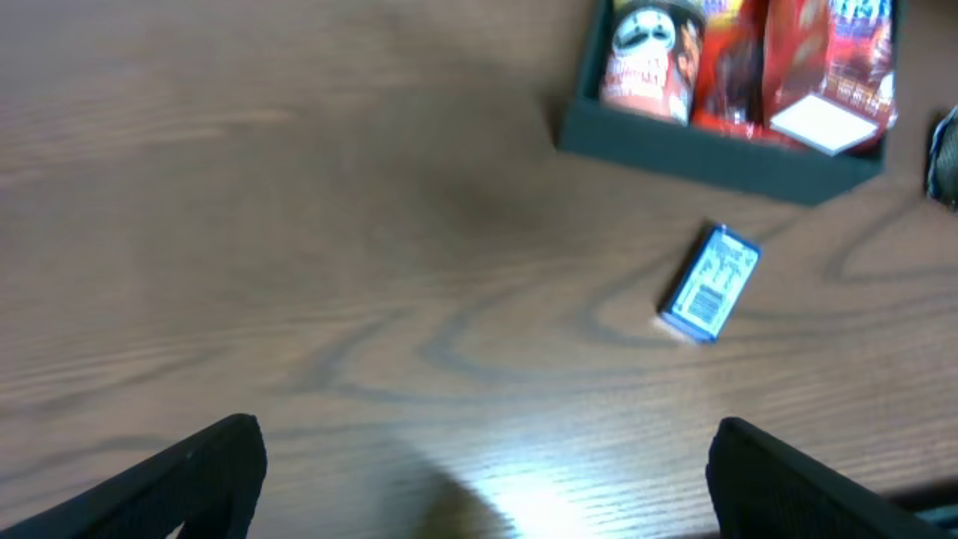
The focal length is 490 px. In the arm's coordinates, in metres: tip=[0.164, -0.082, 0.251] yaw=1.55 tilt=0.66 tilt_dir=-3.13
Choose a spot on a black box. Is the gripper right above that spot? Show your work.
Black box: at (800, 177)
Going straight down, the gripper lands at: (490, 389)
Gap right in the image ≈ 0.209 m
Gap up in the image ≈ 0.141 m
Image right, in the arm's axes = (cos(yaw), sin(yaw)) = (cos(1.55), sin(1.55)) = (0.021, 1.000)
Image up, in the arm's axes = (-sin(yaw), cos(yaw)) = (-1.000, 0.021)
Move = gap right × image right + gap up × image up = 0.209 × (0.021, 1.000) + 0.141 × (-1.000, 0.021) = (-0.137, 0.212) m
Goal = tip + move = (0.164, -0.082) + (-0.137, 0.212) = (0.027, 0.130) m
Length of the move = √((-0.137)² + 0.212²) = 0.252 m
Lined up (within 0.02 m)? 0.252 ≥ 0.02, so no
